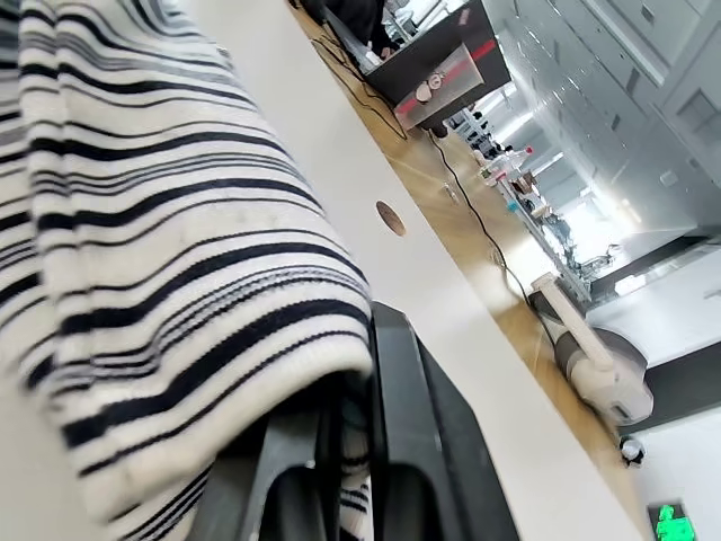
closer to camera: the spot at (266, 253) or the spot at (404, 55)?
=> spot at (266, 253)
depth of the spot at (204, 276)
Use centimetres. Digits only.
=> 7.1
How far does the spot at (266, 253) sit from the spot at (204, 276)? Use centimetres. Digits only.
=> 1.3
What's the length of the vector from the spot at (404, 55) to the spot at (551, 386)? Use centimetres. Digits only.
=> 66.3
